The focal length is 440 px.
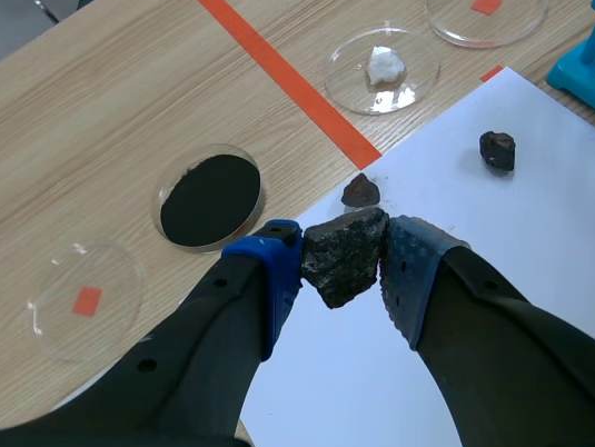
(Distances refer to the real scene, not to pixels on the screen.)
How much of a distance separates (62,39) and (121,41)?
7.9cm

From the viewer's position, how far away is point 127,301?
31.3 centimetres

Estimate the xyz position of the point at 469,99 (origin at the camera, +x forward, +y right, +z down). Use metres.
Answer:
(0.322, 0.127, -0.091)

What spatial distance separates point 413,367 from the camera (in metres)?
0.25

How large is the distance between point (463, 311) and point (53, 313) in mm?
318

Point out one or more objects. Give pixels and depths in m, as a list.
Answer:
- white paper [522, 254]: 0.263 m
- dark rough mineral [346, 256]: 0.135 m
- empty petri dish [86, 301]: 0.322 m

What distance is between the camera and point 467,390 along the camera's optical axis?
10.0 centimetres

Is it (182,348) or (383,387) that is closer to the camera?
(182,348)

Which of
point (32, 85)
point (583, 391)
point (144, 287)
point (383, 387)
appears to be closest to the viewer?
point (583, 391)

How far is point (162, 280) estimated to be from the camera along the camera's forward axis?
31.4cm

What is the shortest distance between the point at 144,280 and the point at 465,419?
264 millimetres

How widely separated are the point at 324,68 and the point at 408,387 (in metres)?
0.26

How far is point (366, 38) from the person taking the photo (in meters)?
0.37

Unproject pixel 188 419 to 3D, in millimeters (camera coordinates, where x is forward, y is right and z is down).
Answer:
(74, -19, 34)

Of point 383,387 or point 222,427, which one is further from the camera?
point 383,387

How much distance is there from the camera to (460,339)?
0.332ft

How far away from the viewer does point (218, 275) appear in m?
0.11

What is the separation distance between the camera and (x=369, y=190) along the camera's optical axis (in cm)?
29.2
